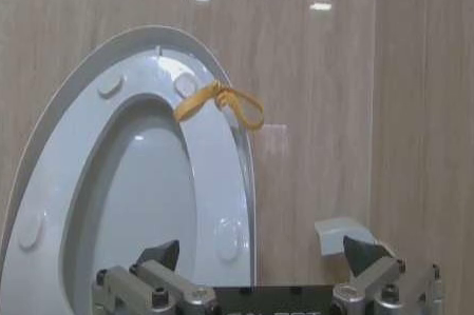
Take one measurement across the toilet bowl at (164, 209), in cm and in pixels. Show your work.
True size ≈ 37.6 cm
Opposite edges: (7, 209), (253, 209)
Size in pixels = 253 - 7 = 246 px
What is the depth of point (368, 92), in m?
0.681
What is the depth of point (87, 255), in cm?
54.4
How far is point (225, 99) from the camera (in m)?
0.549
